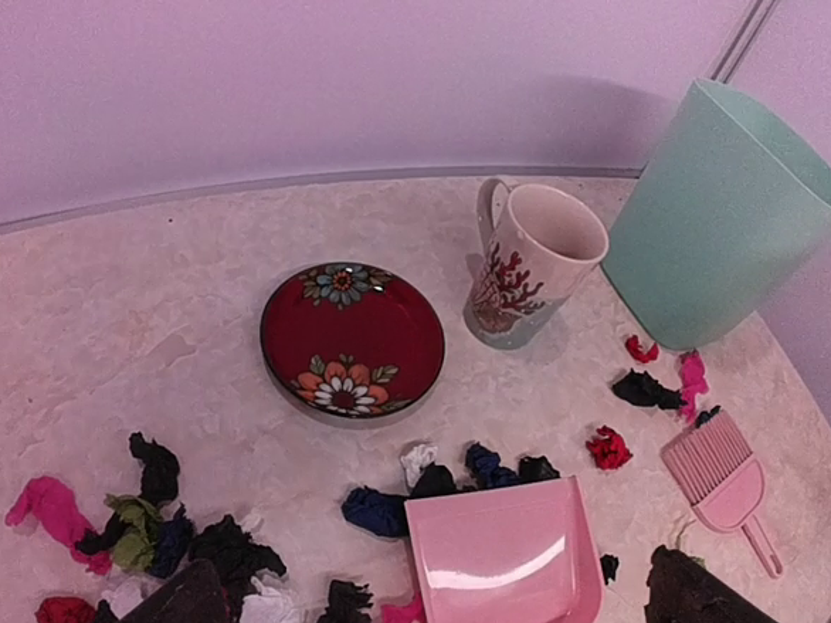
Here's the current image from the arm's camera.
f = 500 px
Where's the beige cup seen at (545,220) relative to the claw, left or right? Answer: Right.
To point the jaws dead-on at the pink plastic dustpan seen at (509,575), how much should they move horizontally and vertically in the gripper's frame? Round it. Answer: 6 cm right / 22 cm down.
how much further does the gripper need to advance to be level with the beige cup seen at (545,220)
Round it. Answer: About 38 cm.
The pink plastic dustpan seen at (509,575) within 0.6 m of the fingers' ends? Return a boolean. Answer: True
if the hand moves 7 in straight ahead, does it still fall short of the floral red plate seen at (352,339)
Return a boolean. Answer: True
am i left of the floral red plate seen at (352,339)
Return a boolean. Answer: False
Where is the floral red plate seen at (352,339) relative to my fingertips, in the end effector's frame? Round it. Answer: 7 cm left / 10 cm down / 33 cm forward.
